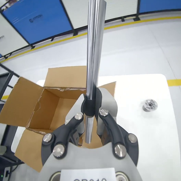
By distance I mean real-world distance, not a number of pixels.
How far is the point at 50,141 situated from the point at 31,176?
1650 millimetres

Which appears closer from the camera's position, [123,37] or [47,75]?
[47,75]

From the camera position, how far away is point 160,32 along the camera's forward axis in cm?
143.8

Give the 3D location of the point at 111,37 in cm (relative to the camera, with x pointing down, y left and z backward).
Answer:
(-113.3, -42.8, -174.7)

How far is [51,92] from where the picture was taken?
0.51 metres

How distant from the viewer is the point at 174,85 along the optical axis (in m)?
0.97

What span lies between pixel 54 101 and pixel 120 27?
218.5 cm

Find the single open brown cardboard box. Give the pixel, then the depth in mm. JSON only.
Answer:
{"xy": [61, 77], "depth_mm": 448}

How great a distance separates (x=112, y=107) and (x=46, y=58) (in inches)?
94.13

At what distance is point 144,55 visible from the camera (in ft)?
4.24

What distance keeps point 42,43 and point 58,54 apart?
1.01 meters

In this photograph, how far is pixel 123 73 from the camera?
125.1 centimetres

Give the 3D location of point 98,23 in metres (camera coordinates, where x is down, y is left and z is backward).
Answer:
(-0.066, -0.007, -0.080)

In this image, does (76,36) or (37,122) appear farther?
(76,36)

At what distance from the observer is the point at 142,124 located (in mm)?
396

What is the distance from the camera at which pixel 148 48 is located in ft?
4.41

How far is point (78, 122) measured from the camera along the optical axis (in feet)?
0.26

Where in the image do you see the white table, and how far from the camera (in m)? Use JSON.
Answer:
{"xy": [149, 137], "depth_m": 0.366}

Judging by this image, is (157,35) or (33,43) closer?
(157,35)
